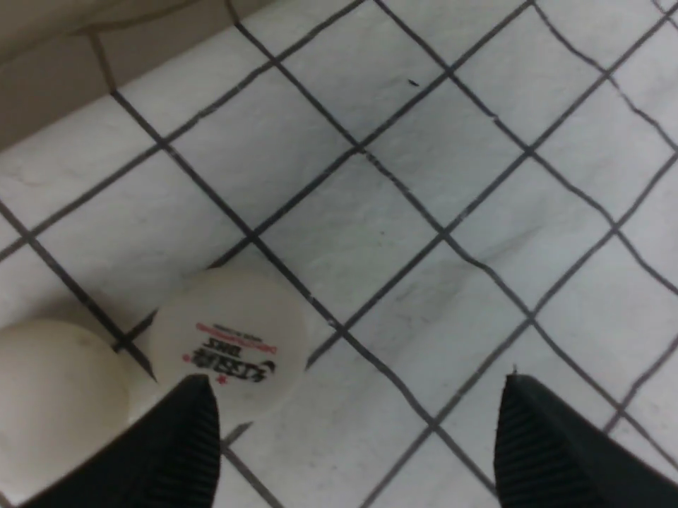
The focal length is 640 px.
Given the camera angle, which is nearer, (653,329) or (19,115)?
(19,115)

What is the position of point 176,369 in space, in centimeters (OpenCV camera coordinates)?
(-4.1, 2.9, 16.1)

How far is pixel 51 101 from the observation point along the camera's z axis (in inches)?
8.00

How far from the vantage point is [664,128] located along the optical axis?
0.26 m

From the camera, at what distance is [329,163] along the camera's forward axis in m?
0.22

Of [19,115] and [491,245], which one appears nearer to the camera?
[19,115]

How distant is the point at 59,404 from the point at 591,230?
0.18 metres

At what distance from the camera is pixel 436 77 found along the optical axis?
24.1 centimetres

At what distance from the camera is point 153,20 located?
222 millimetres

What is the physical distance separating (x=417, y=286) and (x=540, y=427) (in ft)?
0.39

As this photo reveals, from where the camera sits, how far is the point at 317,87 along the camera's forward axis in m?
0.23

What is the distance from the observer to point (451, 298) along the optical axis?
8.42 inches

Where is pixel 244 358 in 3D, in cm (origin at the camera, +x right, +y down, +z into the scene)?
(-2.4, 2.6, 16.0)

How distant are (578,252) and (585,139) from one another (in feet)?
0.16

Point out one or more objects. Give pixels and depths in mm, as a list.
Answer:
- printed logo [228, 339]: 160 mm

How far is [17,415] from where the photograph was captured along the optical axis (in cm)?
14.5

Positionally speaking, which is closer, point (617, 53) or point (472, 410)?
point (472, 410)

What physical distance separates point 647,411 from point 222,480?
0.14 m
